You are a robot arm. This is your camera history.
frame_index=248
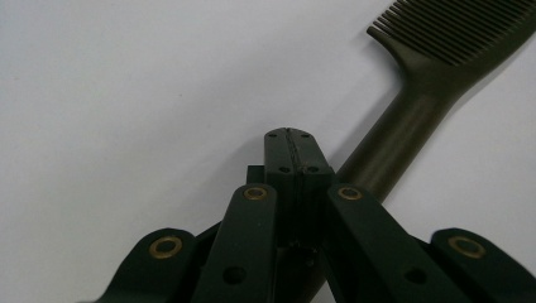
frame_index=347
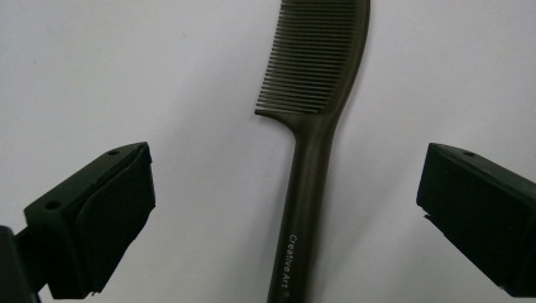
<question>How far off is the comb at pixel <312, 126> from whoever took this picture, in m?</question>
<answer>0.15 m</answer>
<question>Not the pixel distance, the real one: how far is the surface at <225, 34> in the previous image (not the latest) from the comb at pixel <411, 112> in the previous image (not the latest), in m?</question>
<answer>0.09 m</answer>
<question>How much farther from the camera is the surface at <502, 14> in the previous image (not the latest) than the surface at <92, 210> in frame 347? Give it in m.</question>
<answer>0.04 m</answer>
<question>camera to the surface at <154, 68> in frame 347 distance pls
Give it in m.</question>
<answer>0.18 m</answer>
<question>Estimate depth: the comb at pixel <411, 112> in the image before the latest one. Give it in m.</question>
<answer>0.10 m</answer>
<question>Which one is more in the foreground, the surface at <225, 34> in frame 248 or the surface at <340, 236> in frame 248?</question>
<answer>the surface at <340, 236> in frame 248</answer>
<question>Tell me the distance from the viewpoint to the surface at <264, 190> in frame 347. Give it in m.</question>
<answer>0.16 m</answer>
